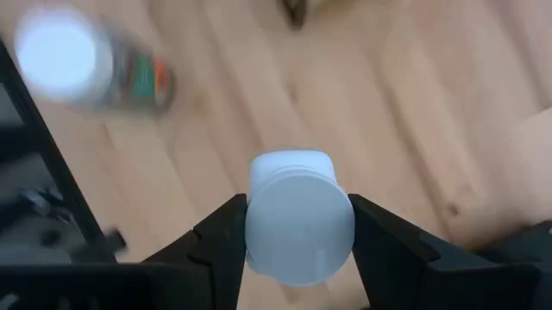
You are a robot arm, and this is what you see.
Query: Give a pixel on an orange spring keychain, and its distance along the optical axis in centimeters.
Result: not in frame
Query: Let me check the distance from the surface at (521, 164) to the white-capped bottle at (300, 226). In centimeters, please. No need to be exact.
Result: 31 centimetres
